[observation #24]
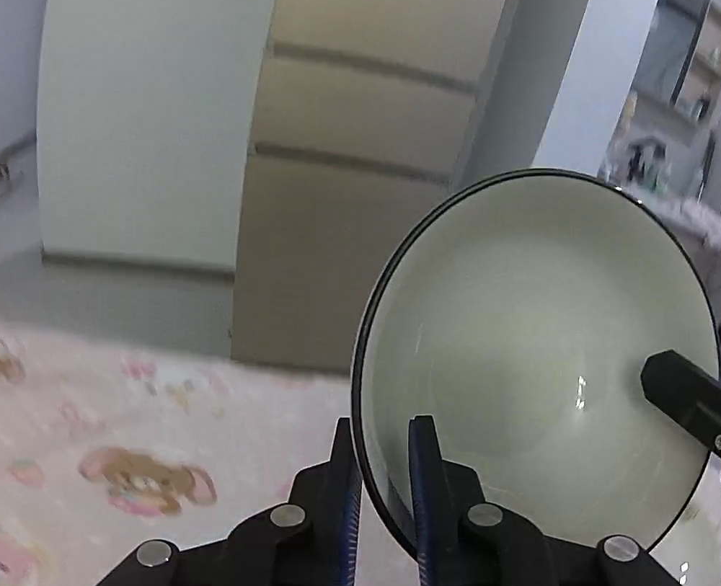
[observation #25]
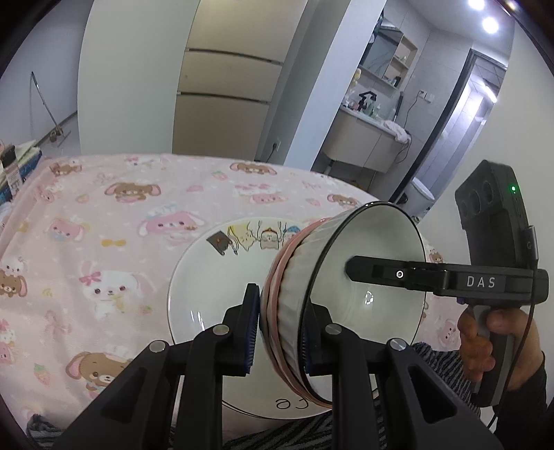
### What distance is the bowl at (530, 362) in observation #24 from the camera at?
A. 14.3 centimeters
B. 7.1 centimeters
A.

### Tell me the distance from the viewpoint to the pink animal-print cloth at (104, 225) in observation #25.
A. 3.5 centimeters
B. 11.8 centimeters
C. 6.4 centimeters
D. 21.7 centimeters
D.

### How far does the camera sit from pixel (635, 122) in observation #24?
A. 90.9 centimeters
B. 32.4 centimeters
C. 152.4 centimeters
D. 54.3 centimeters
C.

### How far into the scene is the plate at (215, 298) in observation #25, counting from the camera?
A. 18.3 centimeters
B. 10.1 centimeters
A.

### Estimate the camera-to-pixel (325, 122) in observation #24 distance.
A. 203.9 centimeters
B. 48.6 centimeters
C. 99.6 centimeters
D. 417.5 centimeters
C.

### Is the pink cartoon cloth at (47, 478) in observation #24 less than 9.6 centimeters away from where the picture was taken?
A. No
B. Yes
A.

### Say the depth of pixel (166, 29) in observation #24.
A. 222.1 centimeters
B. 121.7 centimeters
B.

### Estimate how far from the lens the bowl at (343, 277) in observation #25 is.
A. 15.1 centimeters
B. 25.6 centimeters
A.

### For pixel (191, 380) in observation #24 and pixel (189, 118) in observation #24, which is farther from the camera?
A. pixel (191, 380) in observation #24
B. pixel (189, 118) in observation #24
B.

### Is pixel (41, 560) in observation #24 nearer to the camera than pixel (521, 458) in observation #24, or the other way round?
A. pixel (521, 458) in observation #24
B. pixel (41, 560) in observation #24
A.

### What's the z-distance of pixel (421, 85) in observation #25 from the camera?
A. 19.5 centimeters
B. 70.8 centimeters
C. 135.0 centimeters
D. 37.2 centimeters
C.

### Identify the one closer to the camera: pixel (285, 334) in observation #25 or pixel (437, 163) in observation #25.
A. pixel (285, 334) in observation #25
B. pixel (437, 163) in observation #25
A.

